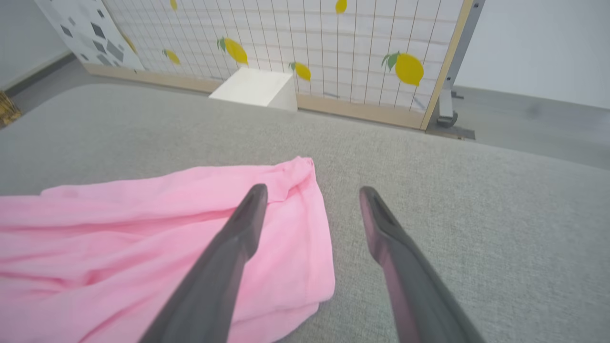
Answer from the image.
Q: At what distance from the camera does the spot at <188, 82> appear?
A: Its depth is about 41.1 inches.
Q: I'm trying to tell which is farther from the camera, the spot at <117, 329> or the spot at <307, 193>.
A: The spot at <307, 193> is further.
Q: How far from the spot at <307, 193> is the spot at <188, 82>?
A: My estimate is 42.3 inches.
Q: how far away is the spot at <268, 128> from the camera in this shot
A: Maybe 11.8 inches.
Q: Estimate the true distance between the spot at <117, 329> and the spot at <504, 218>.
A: About 11.3 inches.
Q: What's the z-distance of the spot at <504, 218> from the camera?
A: I'd say 7.6 inches.
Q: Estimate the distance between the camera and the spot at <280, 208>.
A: I'd estimate 7.7 inches.
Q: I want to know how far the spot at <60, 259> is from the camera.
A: Roughly 6.3 inches from the viewpoint.
